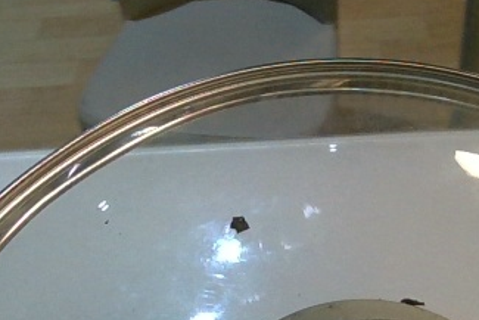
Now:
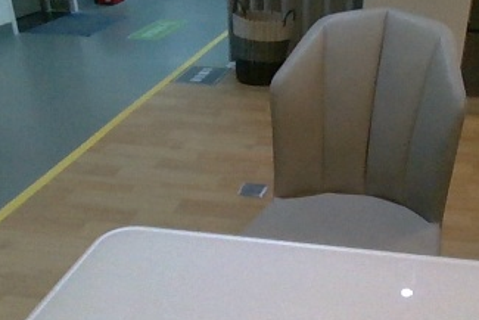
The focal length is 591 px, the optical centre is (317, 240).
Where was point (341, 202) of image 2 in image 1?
[211, 13]
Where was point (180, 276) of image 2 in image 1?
out of view
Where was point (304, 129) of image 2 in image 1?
out of view
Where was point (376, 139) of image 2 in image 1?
out of view
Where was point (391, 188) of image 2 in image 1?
out of view
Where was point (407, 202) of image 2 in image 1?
out of view
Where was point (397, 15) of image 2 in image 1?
out of view
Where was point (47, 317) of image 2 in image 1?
out of view
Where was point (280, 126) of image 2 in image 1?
out of view
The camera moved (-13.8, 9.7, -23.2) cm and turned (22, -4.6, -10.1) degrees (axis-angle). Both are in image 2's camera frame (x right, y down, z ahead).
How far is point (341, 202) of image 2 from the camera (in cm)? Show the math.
Same point in image 1: (211, 13)
Lens distortion: small
Corrected for the turn = (211, 13) rotated by (-22, 4.6, 10.1) degrees = (284, 241)
Disparity in x = 284 - 341 = -57 px
Pixels from centre = 284 - 317 = -33 px
Depth = (focal length * move right - pixels from centre * move ahead) / disparity = (591 * (-13.8) - (-33) * (-23.2)) / (-57) = (-8155.8 - 765.6) / (-57) = -8921.4 / (-57) = 156.5 cm
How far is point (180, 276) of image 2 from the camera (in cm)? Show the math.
Same point in image 1: out of view, so can't triangulate
Estimated depth ≈ 74.2 cm
